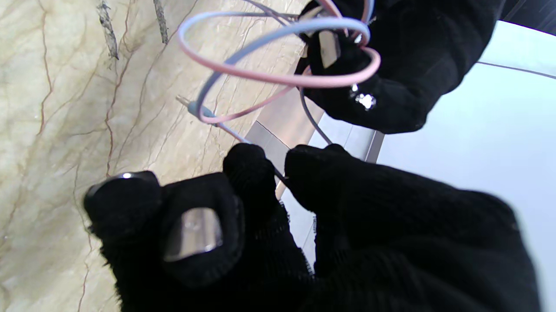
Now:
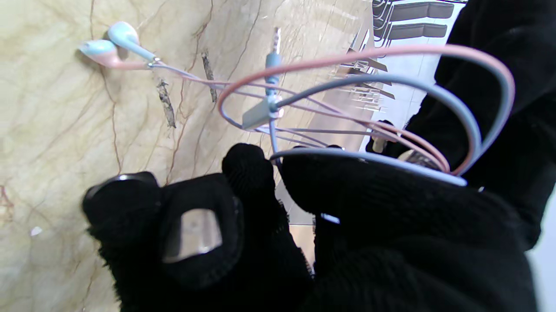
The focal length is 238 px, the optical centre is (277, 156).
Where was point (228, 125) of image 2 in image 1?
[179, 75]
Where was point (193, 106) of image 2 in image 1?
[140, 41]
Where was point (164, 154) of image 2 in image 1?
[104, 86]
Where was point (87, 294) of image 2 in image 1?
[10, 221]
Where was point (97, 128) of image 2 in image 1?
[23, 36]
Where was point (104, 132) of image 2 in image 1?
[31, 42]
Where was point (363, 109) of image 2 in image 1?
hidden
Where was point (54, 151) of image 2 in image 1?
out of view
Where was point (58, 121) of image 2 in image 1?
out of view
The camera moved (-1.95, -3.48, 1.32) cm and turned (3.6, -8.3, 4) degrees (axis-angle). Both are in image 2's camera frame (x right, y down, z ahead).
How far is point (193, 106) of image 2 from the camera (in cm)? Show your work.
Same point in image 1: (140, 41)
Lens distortion: small
Without the rotation = (140, 41) rotated by (-3.6, 8.3, -4) degrees = (179, 74)
Parallax in y = 74 − 106 = -32 px
Pixels from centre = 74 − 156 = -82 px
Depth = (focal length × move down − pixels from centre × move ahead) ÷ parallax = (238 × (-3.48) − (-82) × 1.32) ÷ (-32) = (-828.24 − (-108.24)) ÷ (-32) = -720 ÷ (-32) = 22.5 cm
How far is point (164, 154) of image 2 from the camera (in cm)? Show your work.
Same point in image 1: (104, 86)
Lens distortion: small
Without the rotation = (104, 86) rotated by (-3.6, 8.3, -4) degrees = (151, 117)
Parallax in y = 117 − 154 = -37 px
Pixels from centre = 117 − 156 = -39 px
Depth = (focal length × move down − pixels from centre × move ahead) ÷ parallax = (238 × (-3.48) − (-39) × 1.32) ÷ (-37) = (-828.24 − (-51.48)) ÷ (-37) = -776.76 ÷ (-37) = 21.0 cm
